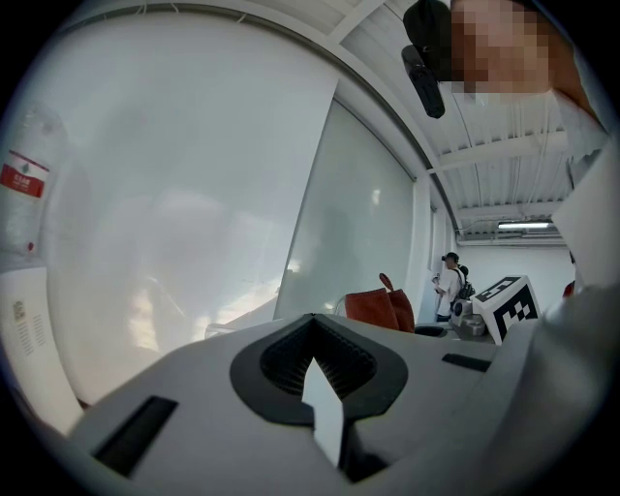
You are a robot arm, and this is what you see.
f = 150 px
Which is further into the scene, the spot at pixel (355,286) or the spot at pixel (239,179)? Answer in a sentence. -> That would be the spot at pixel (355,286).
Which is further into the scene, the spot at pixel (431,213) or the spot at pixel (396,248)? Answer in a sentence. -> That would be the spot at pixel (431,213).
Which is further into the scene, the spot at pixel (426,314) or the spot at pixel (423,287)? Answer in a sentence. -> That would be the spot at pixel (426,314).
